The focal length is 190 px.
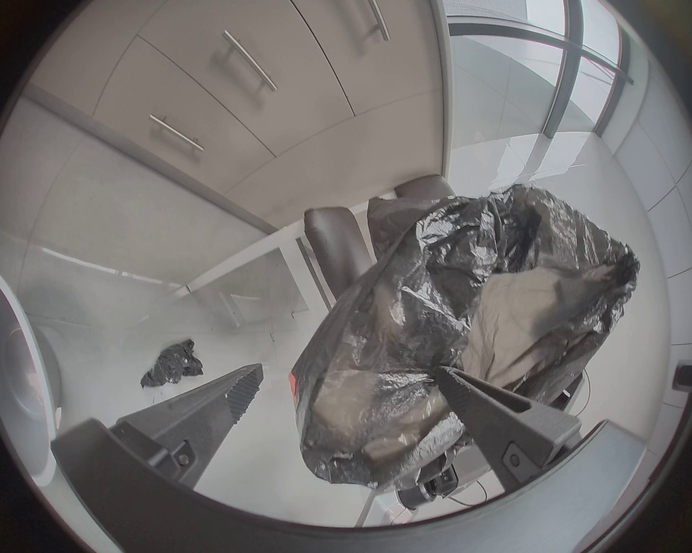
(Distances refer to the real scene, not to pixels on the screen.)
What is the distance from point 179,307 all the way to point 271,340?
14.66 inches

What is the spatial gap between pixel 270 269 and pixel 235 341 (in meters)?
0.35

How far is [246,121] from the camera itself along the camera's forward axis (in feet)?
0.99

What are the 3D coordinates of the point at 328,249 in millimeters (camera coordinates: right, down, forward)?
(-28, -44, 288)

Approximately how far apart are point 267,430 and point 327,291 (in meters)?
0.59

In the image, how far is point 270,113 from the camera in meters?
0.30

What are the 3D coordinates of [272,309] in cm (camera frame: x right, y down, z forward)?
(-30.8, 13.7, 74.4)

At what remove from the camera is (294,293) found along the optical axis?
0.92 meters

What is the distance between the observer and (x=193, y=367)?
0.33 meters

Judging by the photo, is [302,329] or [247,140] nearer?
[247,140]

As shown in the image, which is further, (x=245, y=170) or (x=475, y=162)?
(x=475, y=162)

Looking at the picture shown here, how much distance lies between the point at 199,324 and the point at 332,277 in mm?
437

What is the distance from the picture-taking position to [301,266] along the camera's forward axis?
329mm

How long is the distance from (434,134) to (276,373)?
95.6 cm

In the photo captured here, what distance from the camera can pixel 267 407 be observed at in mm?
549

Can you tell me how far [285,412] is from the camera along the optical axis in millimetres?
616

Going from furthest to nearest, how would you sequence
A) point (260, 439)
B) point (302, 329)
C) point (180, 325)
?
1. point (302, 329)
2. point (260, 439)
3. point (180, 325)

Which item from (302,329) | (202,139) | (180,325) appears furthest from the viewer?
(302,329)

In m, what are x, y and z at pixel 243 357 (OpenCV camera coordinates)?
(-0.342, 0.267, 0.541)

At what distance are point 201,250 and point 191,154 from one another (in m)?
0.29

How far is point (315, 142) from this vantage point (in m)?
0.40

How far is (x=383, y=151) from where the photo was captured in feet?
1.49

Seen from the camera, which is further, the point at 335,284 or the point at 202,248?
the point at 202,248
